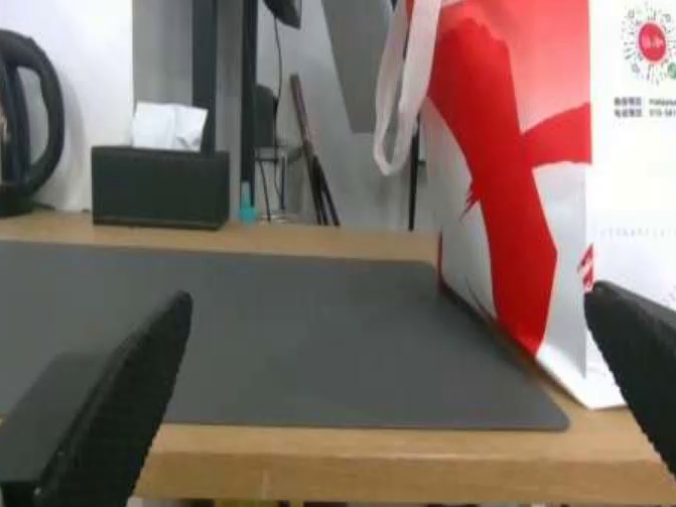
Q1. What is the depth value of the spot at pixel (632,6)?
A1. 32.1 cm.

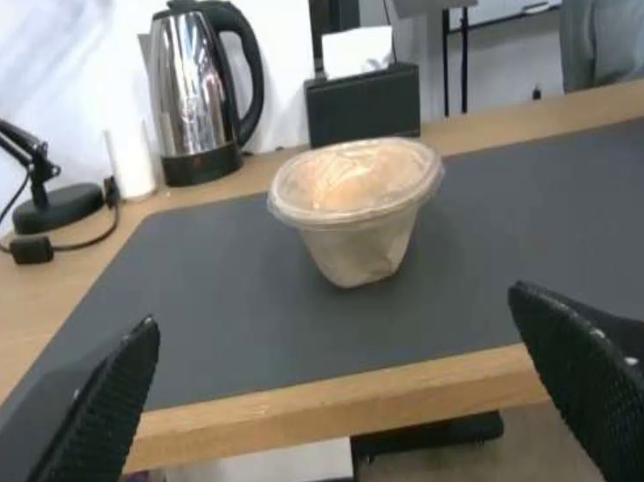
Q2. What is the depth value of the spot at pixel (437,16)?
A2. 274.1 cm.

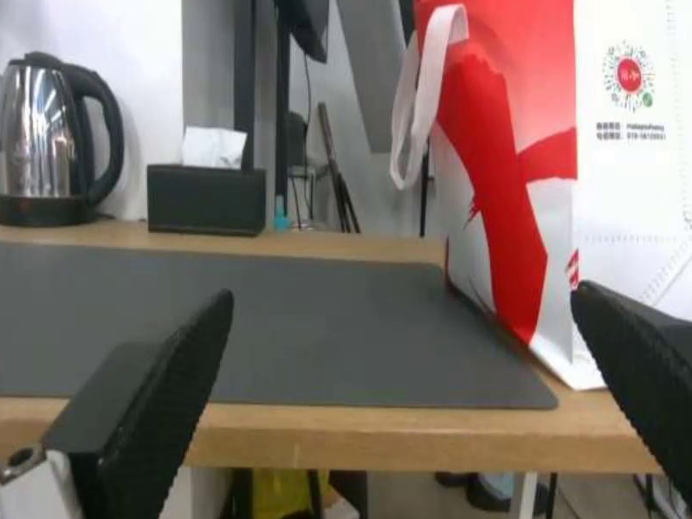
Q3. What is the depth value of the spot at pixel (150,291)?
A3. 50.1 cm.

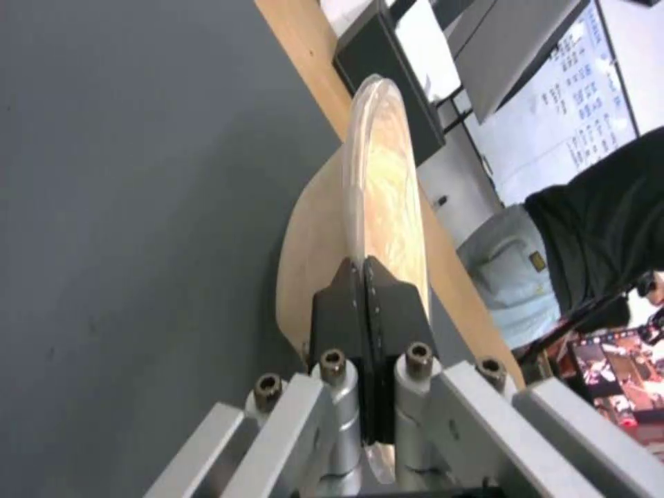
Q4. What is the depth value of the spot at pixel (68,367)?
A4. 12.3 cm.

